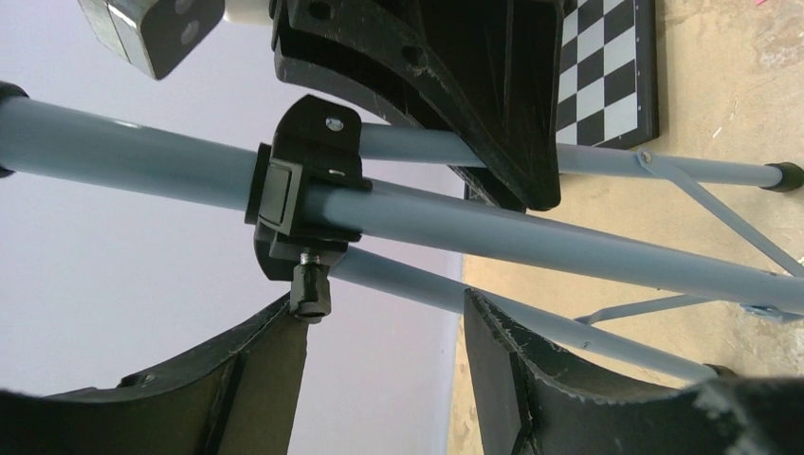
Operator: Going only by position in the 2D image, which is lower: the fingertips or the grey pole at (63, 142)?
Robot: the fingertips
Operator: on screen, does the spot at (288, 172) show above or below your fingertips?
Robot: above
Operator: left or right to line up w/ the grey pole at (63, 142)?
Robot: left
